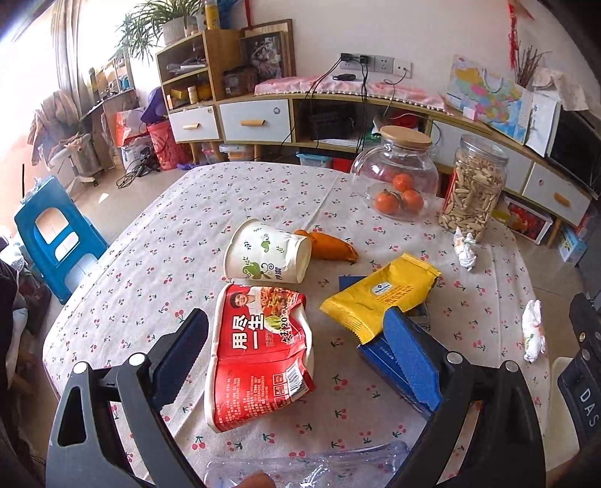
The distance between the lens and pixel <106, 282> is 28.3cm.
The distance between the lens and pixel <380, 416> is 15.8cm.
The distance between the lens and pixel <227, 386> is 14.8cm.
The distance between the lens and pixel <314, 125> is 84.6cm.
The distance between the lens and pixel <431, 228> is 32.0cm.
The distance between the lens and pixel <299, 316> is 18.6cm.
